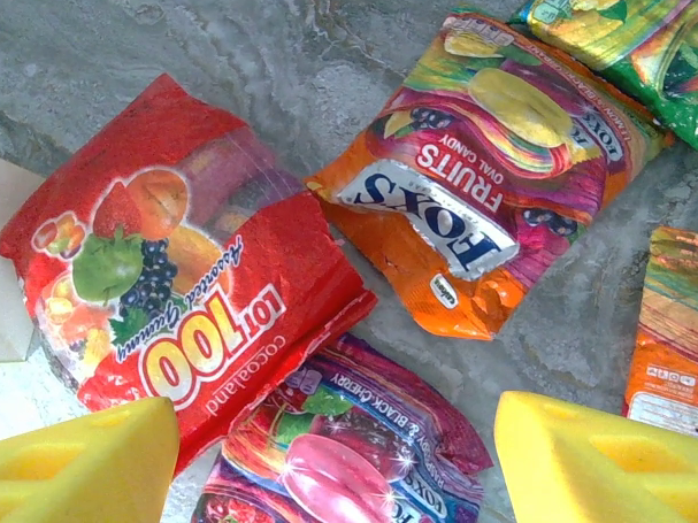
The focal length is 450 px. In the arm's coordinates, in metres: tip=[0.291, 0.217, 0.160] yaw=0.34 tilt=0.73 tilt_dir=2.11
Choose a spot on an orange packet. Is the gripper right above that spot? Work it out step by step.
Orange packet: at (660, 391)
Where the gripper would land: (381, 392)
Error right in the image ≈ 0.119 m
Error up in the image ≈ -0.002 m
Image right, in the arm's axes = (cos(yaw), sin(yaw)) = (cos(0.34), sin(0.34)) = (0.943, 0.333)
Image up, in the arm's axes = (-sin(yaw), cos(yaw)) = (-0.333, 0.943)
Move = error right × image right + error up × image up = 0.119 × (0.943, 0.333) + (-0.002) × (-0.333, 0.943) = (0.113, 0.038) m
Target = tip + move = (0.291, 0.217) + (0.113, 0.038) = (0.404, 0.255) m
Length of the move = √(0.113² + 0.038²) = 0.119 m
Lined up (within 0.02 m)? 0.119 ≥ 0.02, so no
